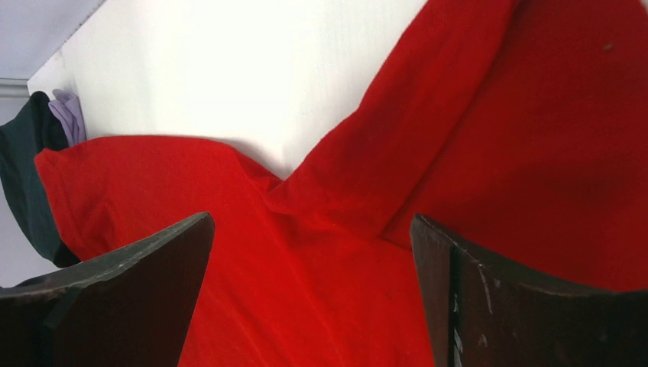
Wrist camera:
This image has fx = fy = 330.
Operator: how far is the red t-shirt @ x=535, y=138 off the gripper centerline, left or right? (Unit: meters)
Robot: Right: 0.089 meters
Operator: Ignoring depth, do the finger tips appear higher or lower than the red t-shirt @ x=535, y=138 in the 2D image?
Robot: Lower
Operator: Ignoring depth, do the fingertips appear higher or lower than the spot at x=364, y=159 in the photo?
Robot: Lower
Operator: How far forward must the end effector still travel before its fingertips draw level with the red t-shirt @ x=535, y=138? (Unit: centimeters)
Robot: 1.2 centimeters
